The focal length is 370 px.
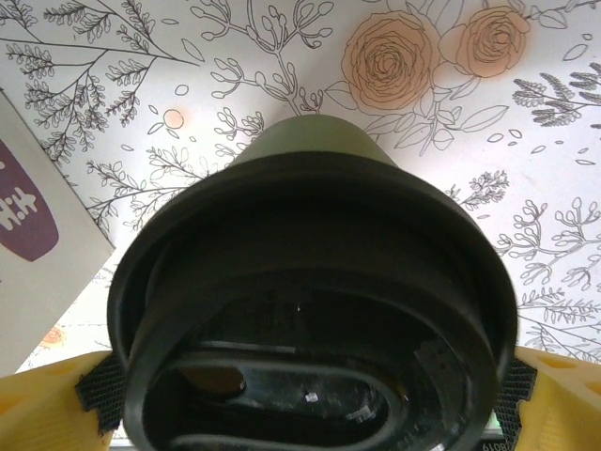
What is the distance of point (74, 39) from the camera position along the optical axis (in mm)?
150

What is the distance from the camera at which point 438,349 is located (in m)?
0.059

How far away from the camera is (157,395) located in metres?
0.066

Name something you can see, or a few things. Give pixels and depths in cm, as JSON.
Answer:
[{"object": "black lid", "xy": [310, 282], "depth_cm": 5.2}]

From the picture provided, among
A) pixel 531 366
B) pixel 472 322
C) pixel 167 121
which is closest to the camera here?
pixel 472 322

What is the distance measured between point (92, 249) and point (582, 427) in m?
0.198

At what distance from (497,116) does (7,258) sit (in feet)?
0.688

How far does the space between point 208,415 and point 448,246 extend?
2.25 inches

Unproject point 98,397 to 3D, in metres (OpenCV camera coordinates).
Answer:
(-0.046, 0.039, 0.081)

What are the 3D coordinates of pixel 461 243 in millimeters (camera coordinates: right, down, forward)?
(28, 3, 65)

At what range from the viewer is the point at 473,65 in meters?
0.151

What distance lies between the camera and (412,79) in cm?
15.4

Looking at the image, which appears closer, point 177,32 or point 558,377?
point 558,377

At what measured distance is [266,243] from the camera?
0.056 meters

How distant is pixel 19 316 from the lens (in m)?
0.138

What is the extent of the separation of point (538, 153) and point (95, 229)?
22.1 centimetres

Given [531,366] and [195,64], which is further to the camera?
[195,64]

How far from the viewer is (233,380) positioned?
7.1 centimetres
